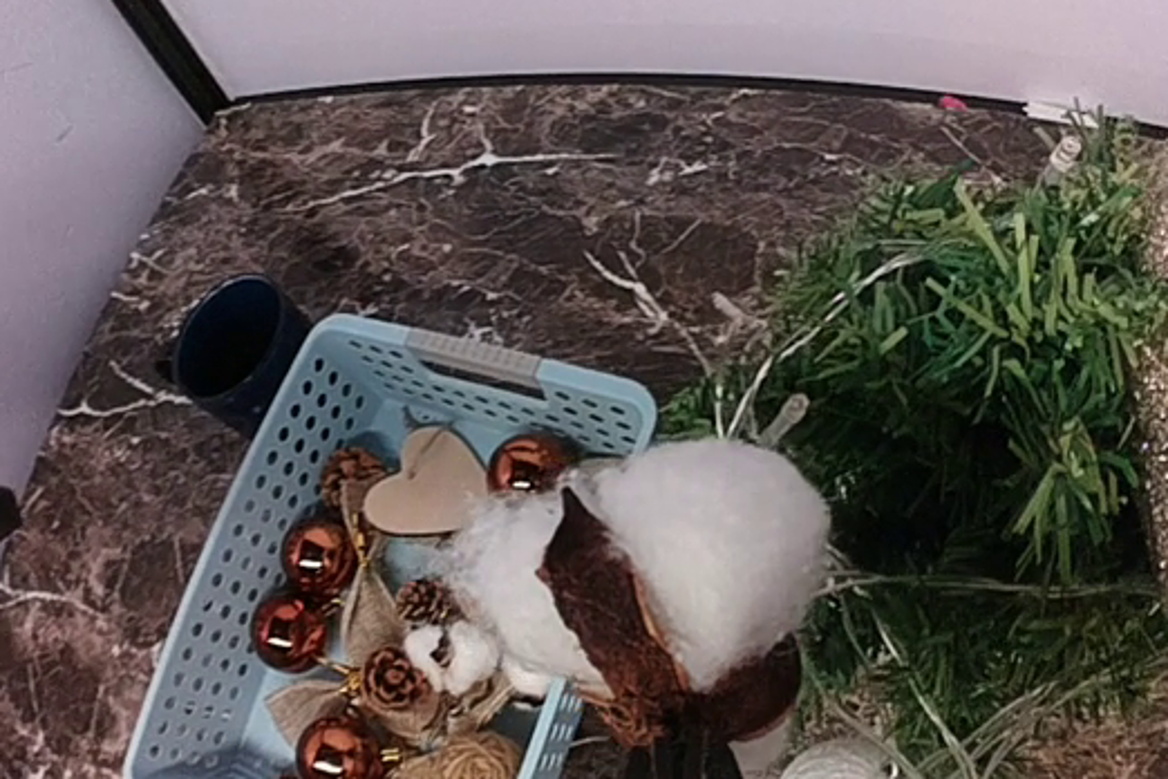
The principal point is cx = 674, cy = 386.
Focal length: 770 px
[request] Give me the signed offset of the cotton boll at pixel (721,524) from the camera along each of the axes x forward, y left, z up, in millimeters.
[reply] (93, -6, -17)
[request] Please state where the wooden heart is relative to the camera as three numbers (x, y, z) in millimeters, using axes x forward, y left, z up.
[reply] (412, 134, -61)
